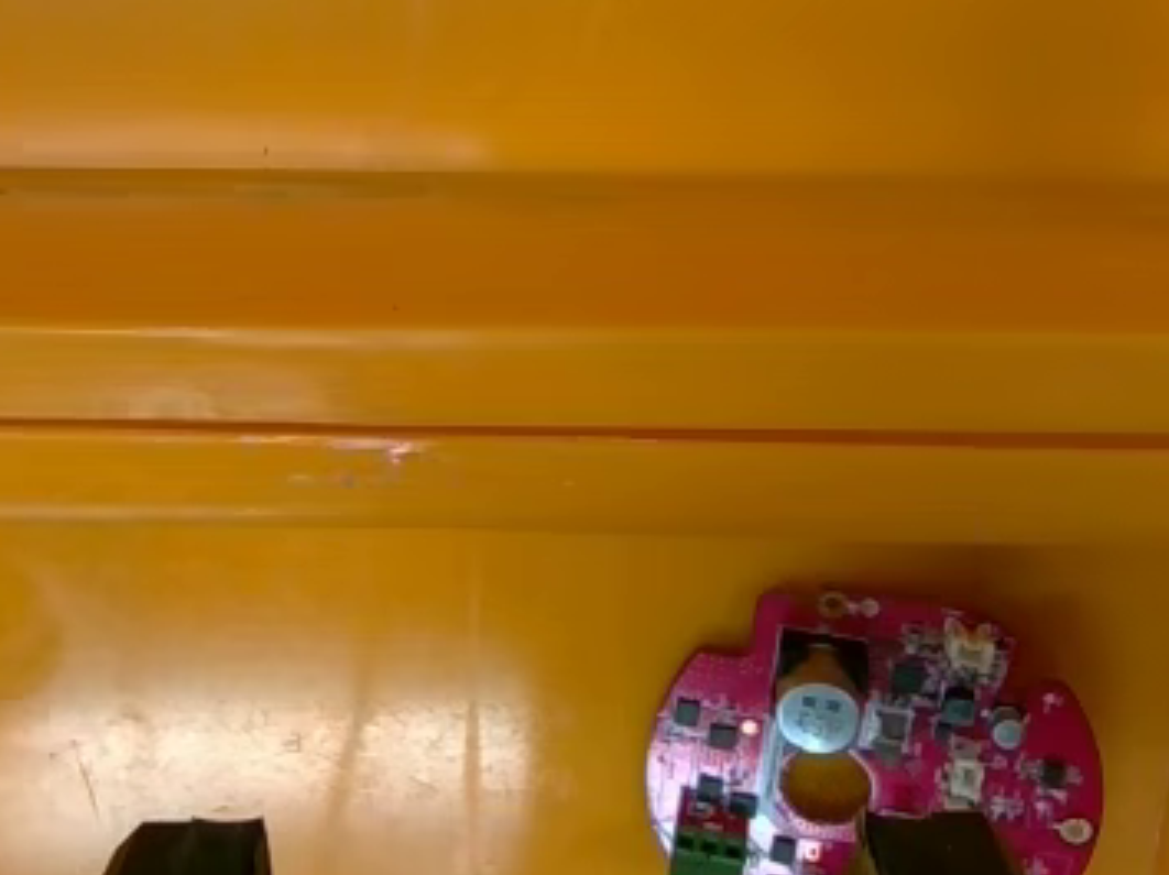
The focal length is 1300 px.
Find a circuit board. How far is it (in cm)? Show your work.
Position in the image: (761, 780)
Opposite edges: (648, 793), (1088, 724)
Size in the image = √((1088 − 648)² + (793 − 724)²) = 445 px
Physical size ≈ 9.0 cm
Depth = focal length × physical size ÷ size in the image = 1300 × 9.0 ÷ 445 = 26.3 cm
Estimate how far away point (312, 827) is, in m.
0.28
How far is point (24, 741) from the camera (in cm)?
27.4
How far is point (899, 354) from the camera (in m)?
0.18
